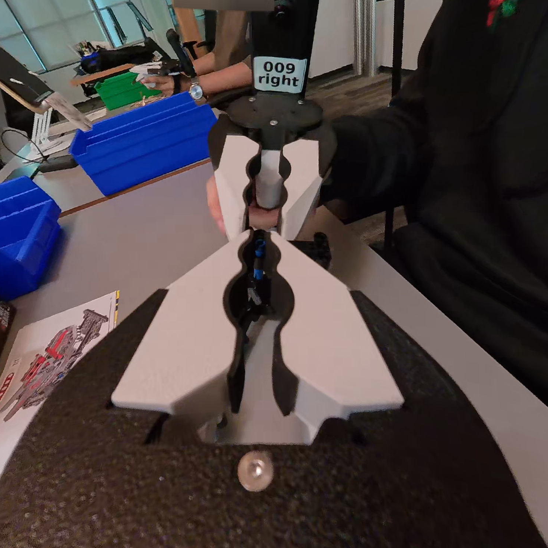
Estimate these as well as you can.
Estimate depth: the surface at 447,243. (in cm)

That's 32.1 cm.

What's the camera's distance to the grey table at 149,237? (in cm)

Somewhere near 45.4 cm.

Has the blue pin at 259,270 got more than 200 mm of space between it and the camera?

No.

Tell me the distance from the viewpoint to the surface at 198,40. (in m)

It's about 3.087 m away.

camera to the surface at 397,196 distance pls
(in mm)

Roughly 397 mm.

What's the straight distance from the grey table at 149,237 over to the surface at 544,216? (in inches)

Somewhere around 18.1 in.

